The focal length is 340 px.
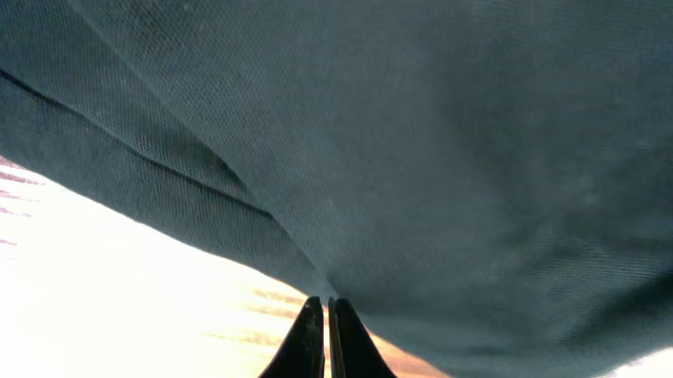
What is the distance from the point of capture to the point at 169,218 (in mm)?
109

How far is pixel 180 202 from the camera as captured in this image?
0.354 ft

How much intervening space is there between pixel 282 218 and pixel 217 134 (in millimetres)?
33

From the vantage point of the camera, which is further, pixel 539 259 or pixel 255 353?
pixel 255 353

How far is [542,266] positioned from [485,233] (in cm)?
2.3

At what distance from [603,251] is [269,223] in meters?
0.108

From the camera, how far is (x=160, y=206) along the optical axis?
10.8 cm

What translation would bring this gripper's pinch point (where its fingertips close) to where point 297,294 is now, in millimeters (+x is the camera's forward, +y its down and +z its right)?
(37, 6, -14)

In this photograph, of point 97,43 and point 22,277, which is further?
point 22,277

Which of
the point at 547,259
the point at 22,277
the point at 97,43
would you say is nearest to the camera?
the point at 97,43

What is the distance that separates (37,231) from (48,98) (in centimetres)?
5.4

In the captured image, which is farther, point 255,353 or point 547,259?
point 255,353

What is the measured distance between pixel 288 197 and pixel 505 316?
0.089 metres

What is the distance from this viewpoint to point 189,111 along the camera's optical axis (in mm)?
94

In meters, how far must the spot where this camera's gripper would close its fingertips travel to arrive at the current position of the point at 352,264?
0.022

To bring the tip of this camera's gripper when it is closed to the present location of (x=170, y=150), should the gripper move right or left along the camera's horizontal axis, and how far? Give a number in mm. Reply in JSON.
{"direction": "left", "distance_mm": 49}

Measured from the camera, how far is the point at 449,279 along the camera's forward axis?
0.116 meters

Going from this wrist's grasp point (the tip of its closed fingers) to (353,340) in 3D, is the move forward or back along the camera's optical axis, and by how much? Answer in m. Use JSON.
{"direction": "back", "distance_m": 0.028}

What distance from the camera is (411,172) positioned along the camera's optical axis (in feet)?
0.333

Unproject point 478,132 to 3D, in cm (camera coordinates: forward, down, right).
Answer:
(9.7, -1.6, 4.1)

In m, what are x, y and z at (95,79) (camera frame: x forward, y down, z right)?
(0.094, -0.030, -0.066)

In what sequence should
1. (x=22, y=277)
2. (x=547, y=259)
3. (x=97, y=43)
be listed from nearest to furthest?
(x=97, y=43)
(x=547, y=259)
(x=22, y=277)

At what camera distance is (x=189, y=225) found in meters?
0.109

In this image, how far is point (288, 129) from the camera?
0.316ft

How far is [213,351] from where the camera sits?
149mm

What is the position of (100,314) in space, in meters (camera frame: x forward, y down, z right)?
(0.141, 0.053, -0.097)
